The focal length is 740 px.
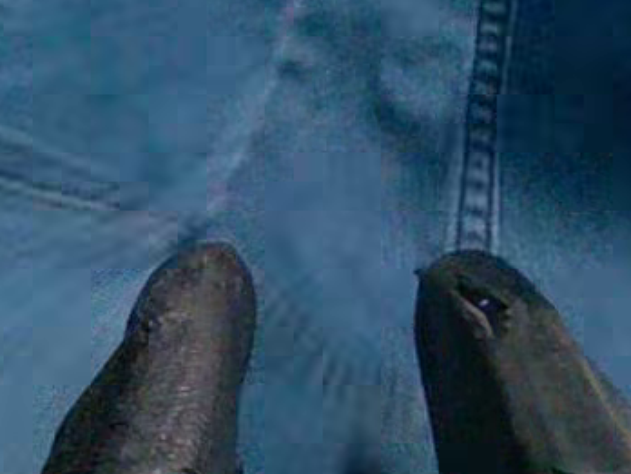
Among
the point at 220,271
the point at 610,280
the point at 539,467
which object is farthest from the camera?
the point at 610,280

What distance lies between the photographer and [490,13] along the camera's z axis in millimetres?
174

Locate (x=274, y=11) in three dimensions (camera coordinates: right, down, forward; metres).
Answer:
(-0.011, -0.058, 0.189)

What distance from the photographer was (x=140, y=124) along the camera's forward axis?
0.179 meters

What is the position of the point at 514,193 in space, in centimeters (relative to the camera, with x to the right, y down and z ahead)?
(4.3, -1.0, 16.3)

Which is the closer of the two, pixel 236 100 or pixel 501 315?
pixel 501 315

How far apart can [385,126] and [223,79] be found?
44mm

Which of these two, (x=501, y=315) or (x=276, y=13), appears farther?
(x=276, y=13)

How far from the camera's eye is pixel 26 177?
0.166 m

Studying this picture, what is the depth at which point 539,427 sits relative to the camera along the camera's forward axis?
6.6cm

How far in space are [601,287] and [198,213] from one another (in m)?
0.088

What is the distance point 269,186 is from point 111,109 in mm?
44

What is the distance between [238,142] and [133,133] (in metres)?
0.026

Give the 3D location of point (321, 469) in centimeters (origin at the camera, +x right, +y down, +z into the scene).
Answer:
(0.1, 3.8, 12.0)

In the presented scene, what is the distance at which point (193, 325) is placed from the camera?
7.4 cm

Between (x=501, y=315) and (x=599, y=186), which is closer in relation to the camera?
(x=501, y=315)

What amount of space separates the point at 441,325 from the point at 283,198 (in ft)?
0.290

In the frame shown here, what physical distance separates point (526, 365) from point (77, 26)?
0.499 ft

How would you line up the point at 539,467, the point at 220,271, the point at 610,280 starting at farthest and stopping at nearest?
the point at 610,280 → the point at 220,271 → the point at 539,467

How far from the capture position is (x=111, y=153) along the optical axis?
0.175 meters

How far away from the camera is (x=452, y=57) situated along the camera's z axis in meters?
0.175

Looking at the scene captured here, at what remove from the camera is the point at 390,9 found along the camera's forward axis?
0.595ft

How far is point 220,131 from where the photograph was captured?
18.1cm
